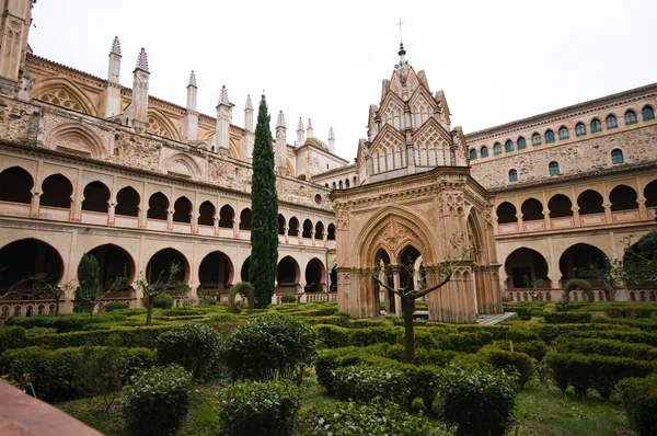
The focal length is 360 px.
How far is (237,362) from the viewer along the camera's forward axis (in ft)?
21.5

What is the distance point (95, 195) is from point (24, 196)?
3537 millimetres

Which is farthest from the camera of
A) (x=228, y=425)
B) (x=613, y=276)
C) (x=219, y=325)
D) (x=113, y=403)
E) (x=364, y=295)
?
(x=613, y=276)

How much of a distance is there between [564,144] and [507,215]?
6.85m

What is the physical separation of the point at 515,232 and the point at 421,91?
17142 millimetres

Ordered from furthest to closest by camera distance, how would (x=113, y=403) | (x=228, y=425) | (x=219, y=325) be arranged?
(x=219, y=325)
(x=113, y=403)
(x=228, y=425)

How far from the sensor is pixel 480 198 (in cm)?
1617

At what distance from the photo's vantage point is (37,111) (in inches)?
784

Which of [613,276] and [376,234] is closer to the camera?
[376,234]

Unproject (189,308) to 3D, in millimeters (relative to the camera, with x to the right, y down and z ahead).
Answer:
(-7047, 4596, 18484)

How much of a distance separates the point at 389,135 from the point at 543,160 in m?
20.0

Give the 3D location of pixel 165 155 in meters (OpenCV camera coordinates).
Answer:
(-11.29, -4.37, 25.23)

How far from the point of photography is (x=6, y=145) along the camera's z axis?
1778cm

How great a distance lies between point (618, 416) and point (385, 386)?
13.0 ft

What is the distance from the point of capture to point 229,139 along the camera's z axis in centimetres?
3569

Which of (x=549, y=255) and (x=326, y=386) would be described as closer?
(x=326, y=386)

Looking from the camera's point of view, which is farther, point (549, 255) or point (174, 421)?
point (549, 255)

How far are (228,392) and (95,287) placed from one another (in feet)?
55.9

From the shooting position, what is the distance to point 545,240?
2634 centimetres

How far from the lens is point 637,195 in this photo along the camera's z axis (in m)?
23.7

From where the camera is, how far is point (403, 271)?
1806cm

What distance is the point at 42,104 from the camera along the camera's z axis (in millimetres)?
20625

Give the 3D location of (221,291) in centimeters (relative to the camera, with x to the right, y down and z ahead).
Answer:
(-815, 565, 2775)
